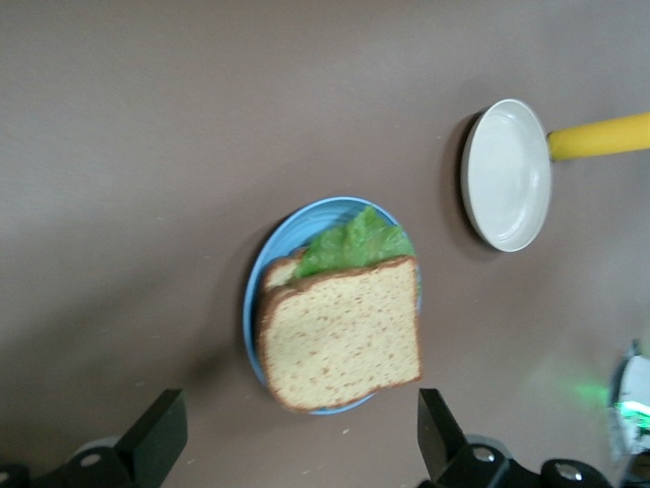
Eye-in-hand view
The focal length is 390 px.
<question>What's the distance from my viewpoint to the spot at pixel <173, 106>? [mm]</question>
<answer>291 mm</answer>
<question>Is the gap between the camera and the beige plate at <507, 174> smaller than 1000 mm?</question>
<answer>yes</answer>
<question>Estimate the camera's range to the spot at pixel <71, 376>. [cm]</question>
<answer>26.2 cm</answer>
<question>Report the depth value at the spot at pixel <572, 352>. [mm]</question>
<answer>705 mm</answer>
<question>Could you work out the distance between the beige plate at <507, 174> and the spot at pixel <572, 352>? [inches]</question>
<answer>15.1 in</answer>
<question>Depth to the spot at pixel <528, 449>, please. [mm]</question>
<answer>628 mm</answer>
